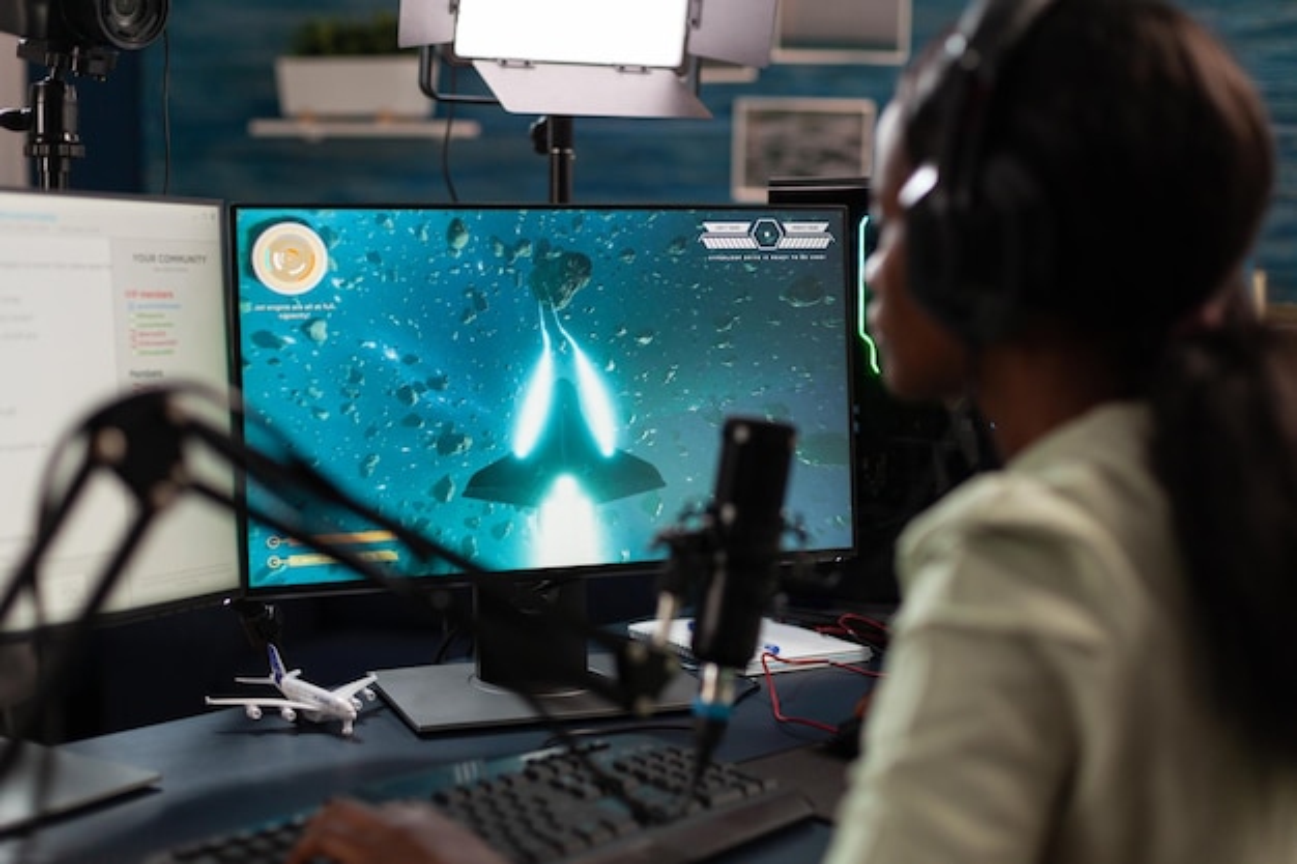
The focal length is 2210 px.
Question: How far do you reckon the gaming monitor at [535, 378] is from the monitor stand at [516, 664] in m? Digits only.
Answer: 0.25

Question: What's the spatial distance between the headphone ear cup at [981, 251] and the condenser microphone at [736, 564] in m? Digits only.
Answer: 0.29

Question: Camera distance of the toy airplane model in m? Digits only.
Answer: 1.86

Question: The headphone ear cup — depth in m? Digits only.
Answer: 1.33

